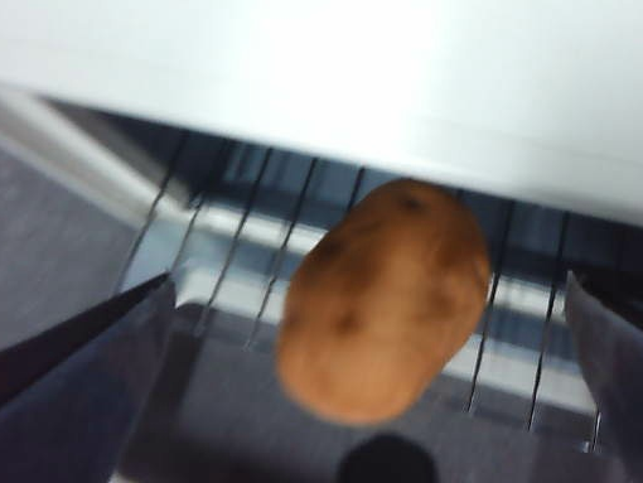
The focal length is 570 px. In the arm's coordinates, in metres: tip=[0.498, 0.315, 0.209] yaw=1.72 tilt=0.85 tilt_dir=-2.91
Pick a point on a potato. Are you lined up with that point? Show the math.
Potato: at (386, 298)
Where the gripper would land if it went straight down: (393, 329)
Error right in the image ≈ -0.002 m
Error up in the image ≈ 0.009 m
Image right, in the arm's axes = (cos(yaw), sin(yaw)) = (cos(1.72), sin(1.72)) = (-0.149, 0.989)
Image up, in the arm's axes = (-sin(yaw), cos(yaw)) = (-0.989, -0.149)
Move = error right × image right + error up × image up = -0.002 × (-0.149, 0.989) + 0.009 × (-0.989, -0.149) = (-0.009, -0.003) m
New position = tip + move = (0.498, 0.315) + (-0.009, -0.003) = (0.489, 0.312) m
Distance to move = √((-0.009)² + (-0.003)²) = 0.009 m
Lined up (within 0.02 m)? 0.009 < 0.02, so yes
